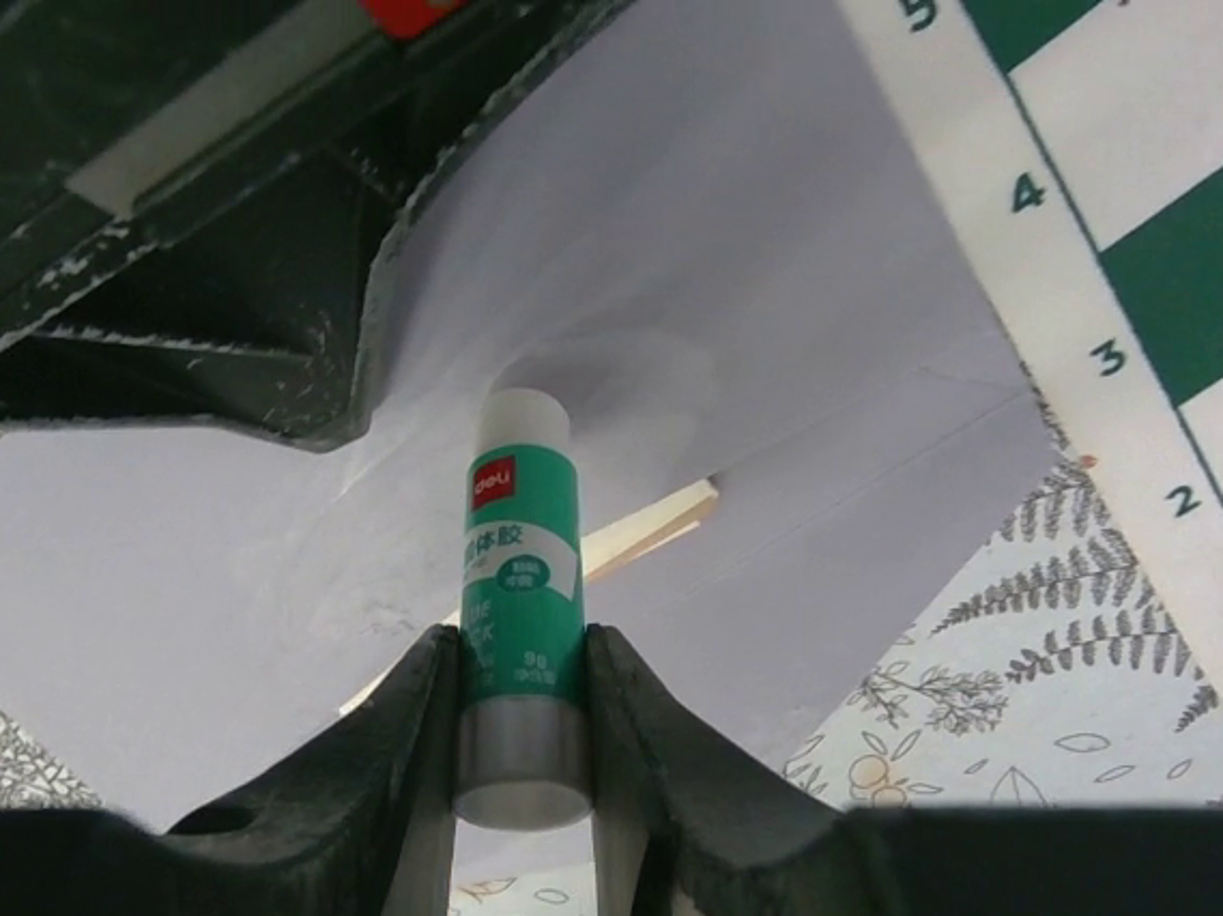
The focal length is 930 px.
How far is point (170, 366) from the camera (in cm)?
13.6
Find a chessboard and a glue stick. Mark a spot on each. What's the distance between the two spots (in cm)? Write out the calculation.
Chessboard: pixel (1174, 145), depth ~ 15.8 cm
Glue stick: pixel (523, 725), depth ~ 12.6 cm
Difference across the image ~ 14.5 cm
Depth difference = 15.8 - 12.6 = 3.2 cm
Straight-line distance = sqrt(difference across the image**2 + depth difference**2) = sqrt(14.5**2 + 3.2**2) = 14.8 cm
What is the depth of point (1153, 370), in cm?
17.5
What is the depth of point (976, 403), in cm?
17.9
